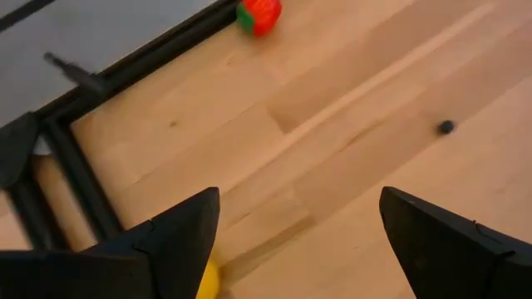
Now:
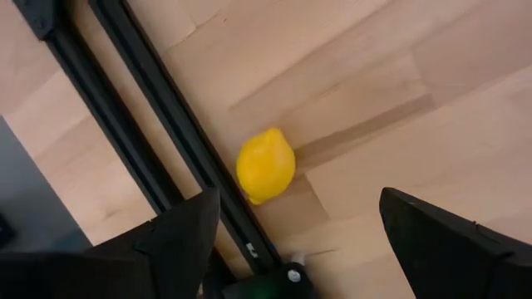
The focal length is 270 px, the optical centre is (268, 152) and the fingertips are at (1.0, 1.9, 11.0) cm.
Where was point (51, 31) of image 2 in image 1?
[14, 184]
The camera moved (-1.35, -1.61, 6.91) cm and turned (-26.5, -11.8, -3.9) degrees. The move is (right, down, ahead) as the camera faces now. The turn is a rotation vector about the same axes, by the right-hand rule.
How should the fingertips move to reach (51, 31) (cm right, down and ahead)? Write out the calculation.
Same point in image 1: (14, 184)
Lens distortion: small
Without the rotation = (14, 184) rotated by (26.5, 11.8, 3.9) degrees = (94, 45)
Disparity in x = 94 − 51 = 43 px
Pixels from centre = 94 − 268 = -174 px
Depth = (focal length × move right − pixels from centre × move ahead) / disparity = (270 × (-1.35) − (-174) × 6.91) / 43 = (-364.5 − (-1202.34)) / 43 = 837.84 / 43 = 19.5 cm
Right of the camera ≈ -15.9 cm
Down from the camera ≈ -8.8 cm
From the fingertips = (right, down, depth) − fingertips = (-15.9, -8.8, 19.5) − (1.0, 1.9, 11.0) = (-16.9, -10.7, 8.5) cm
Is that point where the fingertips would close? no
